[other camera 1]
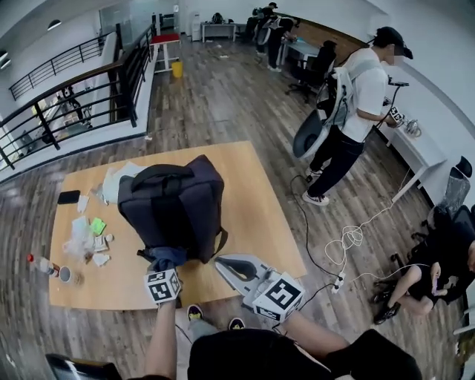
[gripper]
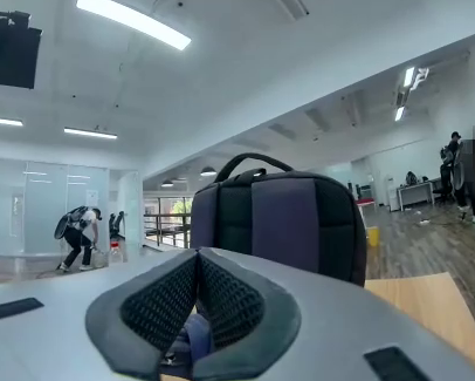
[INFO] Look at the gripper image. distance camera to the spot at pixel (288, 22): 1.91 m
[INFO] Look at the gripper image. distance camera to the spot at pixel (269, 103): 2.32 m
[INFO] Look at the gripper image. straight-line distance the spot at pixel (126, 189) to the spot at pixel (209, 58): 4.34 m
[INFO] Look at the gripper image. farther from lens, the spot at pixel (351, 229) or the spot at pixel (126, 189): the spot at pixel (126, 189)
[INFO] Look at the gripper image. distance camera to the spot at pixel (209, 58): 2.56 m
